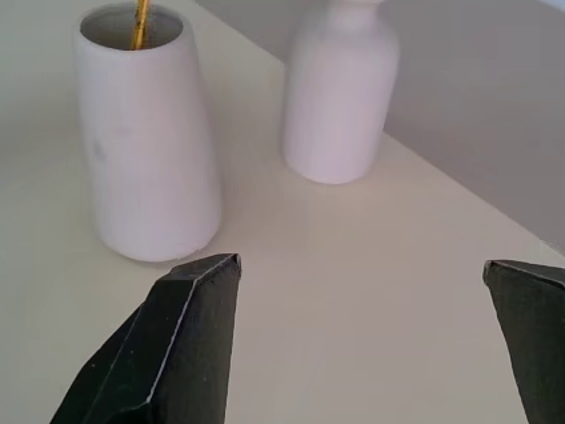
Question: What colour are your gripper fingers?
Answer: They are black.

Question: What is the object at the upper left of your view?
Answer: A white tapered vase

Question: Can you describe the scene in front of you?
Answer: Two whitish vases stand on a pale, plain surface, with a grey area behind them at the upper right. The one on the left has an open top with a thin golden stick in it, and the other narrows to a neck. My two dark gripper fingers reach in from the bottom of the view, with nothing between them but the bare surface.

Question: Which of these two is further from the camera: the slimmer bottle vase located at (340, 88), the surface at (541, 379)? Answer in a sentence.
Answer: Out of the slimmer bottle vase located at (340, 88) and the surface at (541, 379), the one further from the camera is the slimmer bottle vase located at (340, 88).

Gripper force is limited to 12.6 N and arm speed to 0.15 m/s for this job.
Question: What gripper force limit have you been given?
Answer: 12.6 N

